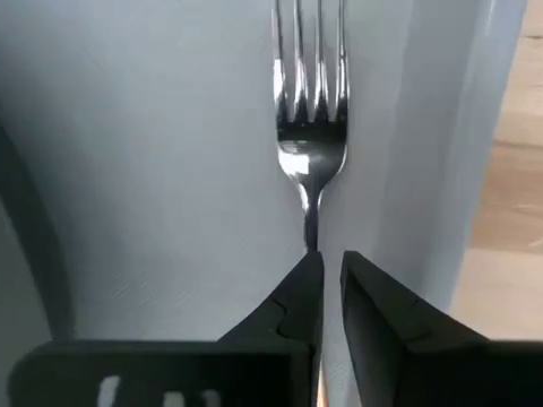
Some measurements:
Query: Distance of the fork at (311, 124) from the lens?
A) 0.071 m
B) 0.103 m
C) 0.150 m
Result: B) 0.103 m
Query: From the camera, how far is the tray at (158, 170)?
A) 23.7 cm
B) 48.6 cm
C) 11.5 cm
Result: C) 11.5 cm
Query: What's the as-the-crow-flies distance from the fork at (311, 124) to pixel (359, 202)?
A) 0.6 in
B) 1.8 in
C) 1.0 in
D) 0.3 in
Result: C) 1.0 in
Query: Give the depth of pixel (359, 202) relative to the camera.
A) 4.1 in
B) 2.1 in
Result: A) 4.1 in
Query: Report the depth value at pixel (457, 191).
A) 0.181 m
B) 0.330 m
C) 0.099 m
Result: C) 0.099 m
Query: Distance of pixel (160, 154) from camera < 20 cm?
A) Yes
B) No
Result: A) Yes
